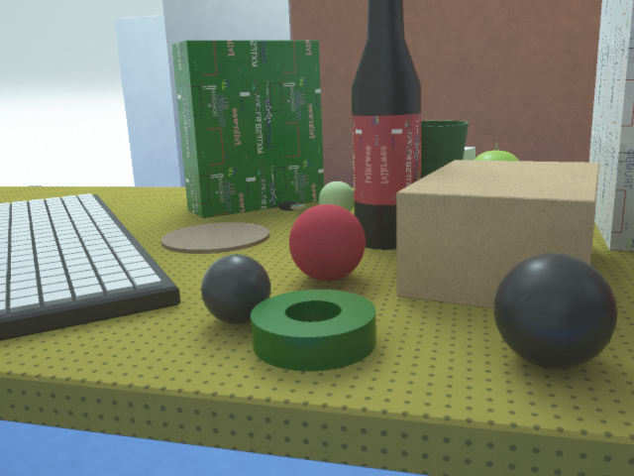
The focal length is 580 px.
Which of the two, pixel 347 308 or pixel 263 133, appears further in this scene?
pixel 263 133

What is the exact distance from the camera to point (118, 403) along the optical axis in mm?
290

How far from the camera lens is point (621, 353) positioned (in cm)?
30.0

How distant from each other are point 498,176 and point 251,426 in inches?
10.14

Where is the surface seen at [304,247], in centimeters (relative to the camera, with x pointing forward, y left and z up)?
(40.4, 0.9, -0.7)

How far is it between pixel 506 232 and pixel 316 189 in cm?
39.5

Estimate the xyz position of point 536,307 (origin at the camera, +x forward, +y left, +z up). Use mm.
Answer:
(264, -101, -32)

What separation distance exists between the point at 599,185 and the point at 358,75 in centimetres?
25.7

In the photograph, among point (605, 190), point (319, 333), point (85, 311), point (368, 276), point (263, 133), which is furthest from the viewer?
point (263, 133)

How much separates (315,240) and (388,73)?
16.4 centimetres

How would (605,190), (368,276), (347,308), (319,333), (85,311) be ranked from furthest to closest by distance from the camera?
(605,190)
(368,276)
(85,311)
(347,308)
(319,333)

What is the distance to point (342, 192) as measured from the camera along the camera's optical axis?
24.12 inches

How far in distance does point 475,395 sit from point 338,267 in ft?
0.526

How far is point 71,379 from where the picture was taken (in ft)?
0.972

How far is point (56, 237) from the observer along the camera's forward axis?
1.761 feet

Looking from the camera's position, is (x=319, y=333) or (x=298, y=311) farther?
(x=298, y=311)

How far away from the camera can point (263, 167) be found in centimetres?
68.0

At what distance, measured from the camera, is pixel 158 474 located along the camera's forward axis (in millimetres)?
1400

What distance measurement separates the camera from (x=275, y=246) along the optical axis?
1.736ft

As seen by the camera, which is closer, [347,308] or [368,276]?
[347,308]

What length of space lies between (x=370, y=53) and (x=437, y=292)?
21.6 centimetres

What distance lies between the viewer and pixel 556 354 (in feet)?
0.871

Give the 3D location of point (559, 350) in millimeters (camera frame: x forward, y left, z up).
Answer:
(263, -111, -51)
